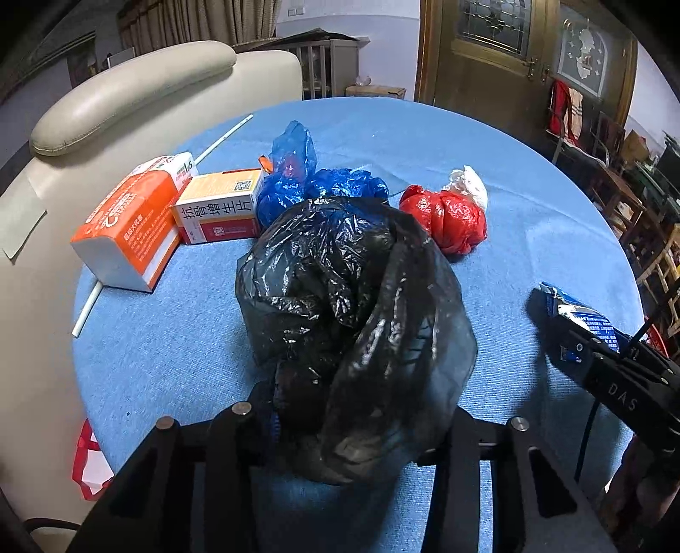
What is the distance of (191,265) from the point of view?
0.210 metres

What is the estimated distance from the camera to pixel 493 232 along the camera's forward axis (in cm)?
22.9

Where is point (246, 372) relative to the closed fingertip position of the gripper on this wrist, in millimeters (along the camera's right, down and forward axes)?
(-60, 17, 24)

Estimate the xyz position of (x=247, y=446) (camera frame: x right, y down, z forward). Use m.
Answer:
(-0.028, 0.047, 0.065)

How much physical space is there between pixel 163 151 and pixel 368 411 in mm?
610

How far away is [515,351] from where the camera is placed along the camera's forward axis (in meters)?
0.156

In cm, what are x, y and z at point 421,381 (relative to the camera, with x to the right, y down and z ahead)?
(2.1, 2.3, 6.3)

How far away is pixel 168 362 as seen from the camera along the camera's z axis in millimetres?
156

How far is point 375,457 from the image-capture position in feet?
0.222

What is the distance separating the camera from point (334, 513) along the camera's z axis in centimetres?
10.3

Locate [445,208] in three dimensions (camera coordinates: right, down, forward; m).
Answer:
(0.082, -0.065, 0.184)

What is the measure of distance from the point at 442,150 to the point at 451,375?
1.299ft

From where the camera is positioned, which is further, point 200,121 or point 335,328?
point 200,121

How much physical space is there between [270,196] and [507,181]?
1.102 feet

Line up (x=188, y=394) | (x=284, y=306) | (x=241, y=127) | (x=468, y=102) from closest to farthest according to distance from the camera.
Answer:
1. (x=284, y=306)
2. (x=188, y=394)
3. (x=241, y=127)
4. (x=468, y=102)

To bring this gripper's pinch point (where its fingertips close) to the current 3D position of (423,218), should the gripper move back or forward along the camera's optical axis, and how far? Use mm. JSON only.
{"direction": "forward", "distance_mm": 57}

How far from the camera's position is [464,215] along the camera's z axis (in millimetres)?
181

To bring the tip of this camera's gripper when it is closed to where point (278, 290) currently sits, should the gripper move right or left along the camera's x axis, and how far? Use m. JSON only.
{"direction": "left", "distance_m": 0.022}

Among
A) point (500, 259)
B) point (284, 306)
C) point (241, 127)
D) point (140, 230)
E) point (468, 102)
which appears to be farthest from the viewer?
point (468, 102)

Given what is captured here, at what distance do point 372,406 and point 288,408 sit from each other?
0.101 feet

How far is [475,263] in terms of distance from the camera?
20.5cm

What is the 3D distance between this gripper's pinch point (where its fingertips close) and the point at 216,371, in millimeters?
86

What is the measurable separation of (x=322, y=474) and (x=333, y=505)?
2.38 inches

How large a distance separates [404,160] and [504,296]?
231 mm

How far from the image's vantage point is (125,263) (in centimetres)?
16.0

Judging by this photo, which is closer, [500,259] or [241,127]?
[500,259]
